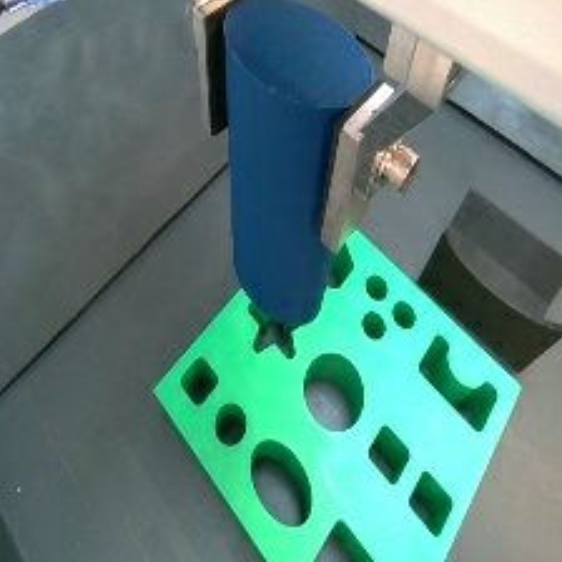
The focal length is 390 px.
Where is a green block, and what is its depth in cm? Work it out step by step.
Location: (224, 402)
Edges: (243, 526), (445, 317)
Size in the image = √((445 − 243)² + (526 − 317)²) = 291 px
True size ≈ 23.2 cm
Depth = focal length × true size ÷ size in the image = 390 × 23.2 ÷ 291 = 31.1 cm
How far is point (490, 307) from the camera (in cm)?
38.7
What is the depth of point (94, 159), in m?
0.42
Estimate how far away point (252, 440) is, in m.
0.32
